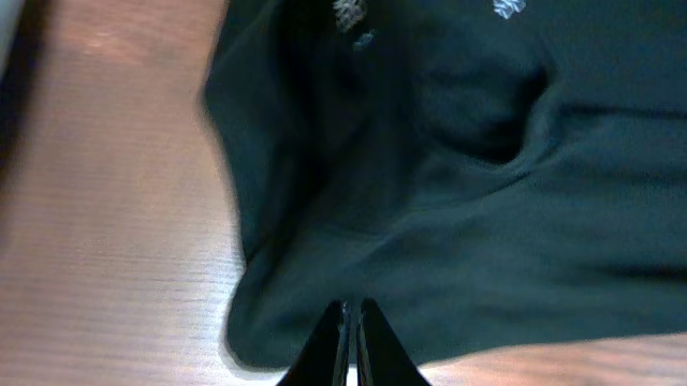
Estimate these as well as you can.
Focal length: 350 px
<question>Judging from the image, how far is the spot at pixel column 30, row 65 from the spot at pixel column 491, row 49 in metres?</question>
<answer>0.237 m or so.</answer>
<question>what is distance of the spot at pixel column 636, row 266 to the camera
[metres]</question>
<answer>The spot at pixel column 636, row 266 sits about 0.191 m away.</answer>
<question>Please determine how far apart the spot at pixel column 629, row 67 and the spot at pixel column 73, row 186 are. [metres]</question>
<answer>About 0.306 m apart.</answer>
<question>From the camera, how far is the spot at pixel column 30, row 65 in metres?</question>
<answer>It's 0.178 m away.</answer>
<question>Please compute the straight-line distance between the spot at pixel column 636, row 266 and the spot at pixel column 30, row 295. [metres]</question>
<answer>Around 0.329 m, point to point.</answer>
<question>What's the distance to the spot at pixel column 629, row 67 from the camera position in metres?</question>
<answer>About 0.188 m.</answer>
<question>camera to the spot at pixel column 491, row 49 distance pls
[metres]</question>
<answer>Approximately 0.178 m.</answer>
